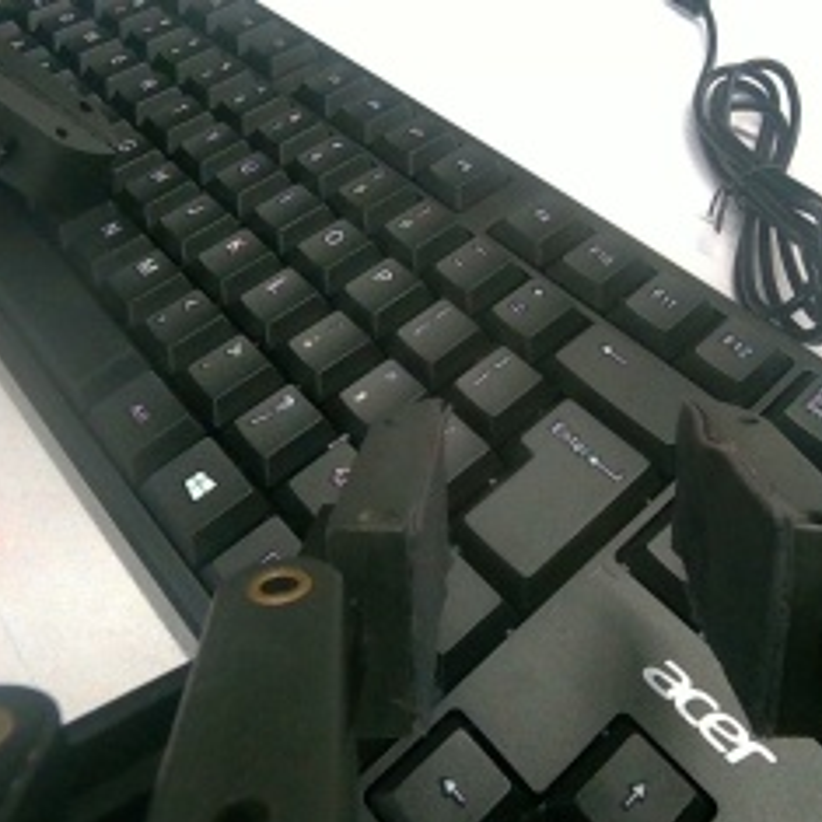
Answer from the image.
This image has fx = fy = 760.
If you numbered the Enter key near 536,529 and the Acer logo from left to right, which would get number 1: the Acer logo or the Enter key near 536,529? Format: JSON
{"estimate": "the Enter key"}
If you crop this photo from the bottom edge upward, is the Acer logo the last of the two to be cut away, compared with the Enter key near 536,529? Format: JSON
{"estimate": "no"}
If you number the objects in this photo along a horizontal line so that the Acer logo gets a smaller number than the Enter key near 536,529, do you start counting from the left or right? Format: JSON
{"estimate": "right"}
